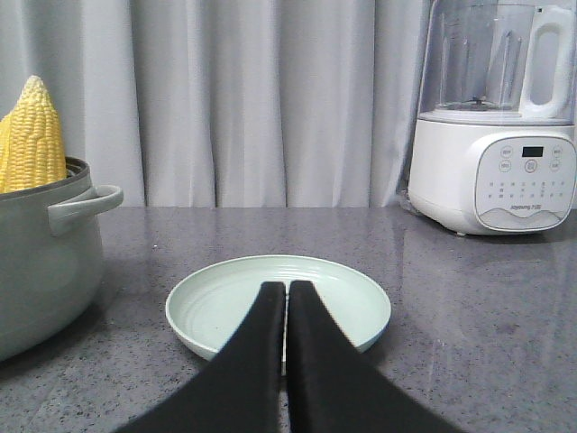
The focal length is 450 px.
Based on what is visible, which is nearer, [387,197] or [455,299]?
[455,299]

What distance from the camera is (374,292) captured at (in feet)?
1.372

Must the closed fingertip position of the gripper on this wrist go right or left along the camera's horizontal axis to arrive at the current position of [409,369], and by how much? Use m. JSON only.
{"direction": "right", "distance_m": 0.094}

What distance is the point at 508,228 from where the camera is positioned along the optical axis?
2.048ft

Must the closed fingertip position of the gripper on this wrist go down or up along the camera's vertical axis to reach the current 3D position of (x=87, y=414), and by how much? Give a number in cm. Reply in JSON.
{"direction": "down", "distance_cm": 10.9}

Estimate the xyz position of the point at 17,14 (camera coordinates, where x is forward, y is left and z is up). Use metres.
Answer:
(0.697, 0.419, 0.292)

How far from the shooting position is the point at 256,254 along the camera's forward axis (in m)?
0.580

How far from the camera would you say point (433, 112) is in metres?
0.720

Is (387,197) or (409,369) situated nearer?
(409,369)

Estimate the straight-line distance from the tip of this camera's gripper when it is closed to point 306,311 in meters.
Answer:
0.024

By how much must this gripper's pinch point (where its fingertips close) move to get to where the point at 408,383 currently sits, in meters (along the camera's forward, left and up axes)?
(0.212, -0.089, -0.103)

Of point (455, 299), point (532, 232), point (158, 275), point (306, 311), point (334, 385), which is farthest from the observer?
point (532, 232)

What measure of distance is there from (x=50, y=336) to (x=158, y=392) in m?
0.109

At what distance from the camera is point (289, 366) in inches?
3.87

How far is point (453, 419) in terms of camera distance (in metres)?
0.297

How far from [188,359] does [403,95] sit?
1.937 ft

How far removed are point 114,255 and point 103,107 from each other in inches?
11.70

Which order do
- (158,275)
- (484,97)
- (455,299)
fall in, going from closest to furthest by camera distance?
(455,299) → (158,275) → (484,97)

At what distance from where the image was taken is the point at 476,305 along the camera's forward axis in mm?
454

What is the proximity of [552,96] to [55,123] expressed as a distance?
24.59 inches

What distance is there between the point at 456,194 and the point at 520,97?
174 mm

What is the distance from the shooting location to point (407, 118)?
78.0 cm

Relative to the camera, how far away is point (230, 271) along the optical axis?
1.549ft

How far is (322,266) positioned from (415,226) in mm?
284

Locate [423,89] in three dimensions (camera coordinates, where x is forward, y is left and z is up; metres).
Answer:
(0.757, -0.227, 0.191)

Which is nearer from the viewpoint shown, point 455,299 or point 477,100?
point 455,299

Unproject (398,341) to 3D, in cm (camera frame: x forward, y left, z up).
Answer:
(38.7, -9.5, -11.9)
